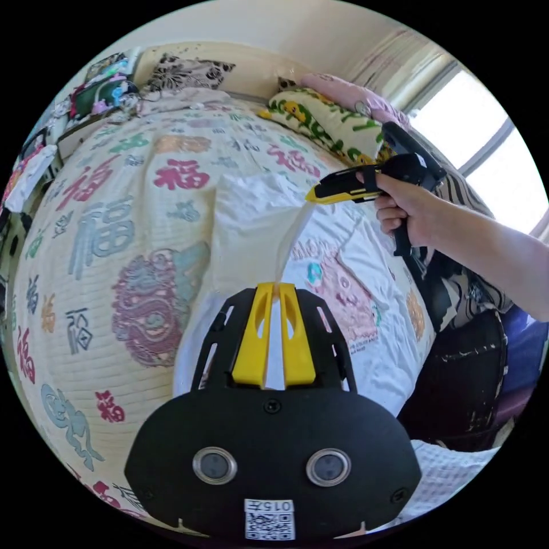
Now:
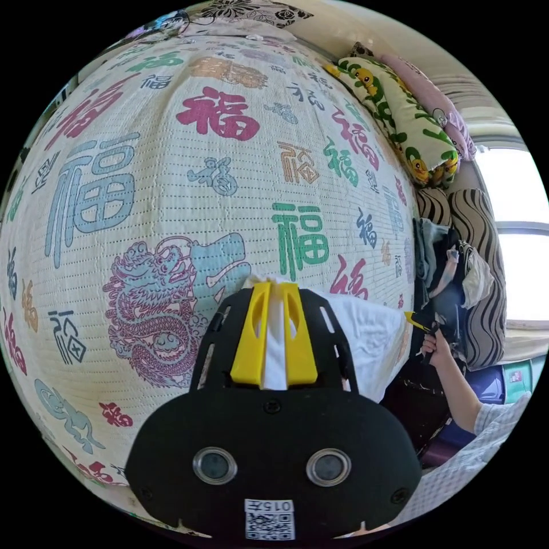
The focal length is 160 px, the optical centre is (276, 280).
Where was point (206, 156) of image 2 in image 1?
[177, 202]
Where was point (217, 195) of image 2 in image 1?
[186, 222]
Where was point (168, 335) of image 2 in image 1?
[156, 315]
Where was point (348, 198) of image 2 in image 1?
[291, 203]
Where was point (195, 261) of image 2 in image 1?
[175, 262]
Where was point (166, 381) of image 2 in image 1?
[153, 360]
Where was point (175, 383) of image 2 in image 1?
[161, 362]
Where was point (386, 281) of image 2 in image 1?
[359, 257]
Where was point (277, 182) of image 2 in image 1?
[227, 206]
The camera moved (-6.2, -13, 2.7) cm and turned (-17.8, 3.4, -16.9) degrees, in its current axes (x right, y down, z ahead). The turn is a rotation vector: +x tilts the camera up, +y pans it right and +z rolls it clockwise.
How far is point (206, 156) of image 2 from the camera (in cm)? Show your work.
Same point in image 1: (177, 202)
Lens distortion: too large to triangulate
Depth by eye ≈ 17.3 cm
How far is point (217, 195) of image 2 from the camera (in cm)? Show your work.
Same point in image 1: (186, 222)
Lens distortion: too large to triangulate
Depth by eye ≈ 18.6 cm
